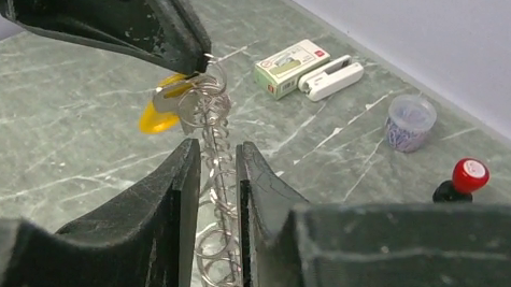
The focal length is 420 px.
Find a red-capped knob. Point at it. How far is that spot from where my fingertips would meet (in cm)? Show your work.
Where the fingertips would meet: pixel (226, 144), depth ≈ 14.9 cm
Red-capped knob: pixel (469, 175), depth ≈ 46.9 cm
Ahead = object depth - fingertip depth = 46.9 - 14.9 = 32.0 cm
Right of the fingertips ≈ 26.5 cm
Down from the fingertips ≈ 7.1 cm
Straight-line distance = √(ahead² + right² + down²) = √(32.0² + 26.5² + 7.1²) = 42.2 cm
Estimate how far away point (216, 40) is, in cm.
74.2
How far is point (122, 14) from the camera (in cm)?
16.4
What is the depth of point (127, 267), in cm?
4.7
